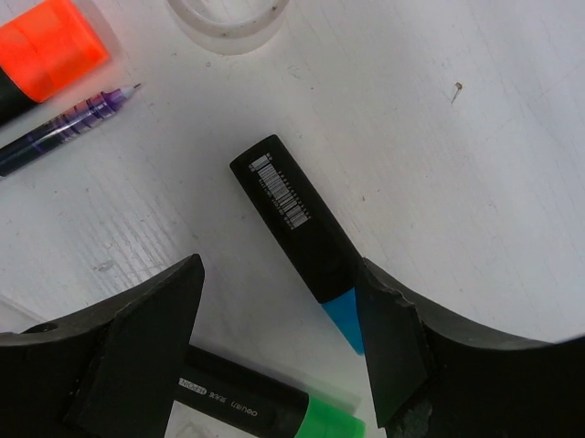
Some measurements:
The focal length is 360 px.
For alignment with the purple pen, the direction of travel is left.
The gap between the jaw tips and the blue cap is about 3.5 cm.
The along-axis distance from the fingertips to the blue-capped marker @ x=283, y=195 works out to 2.0 cm.
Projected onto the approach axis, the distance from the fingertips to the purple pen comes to 3.8 cm.
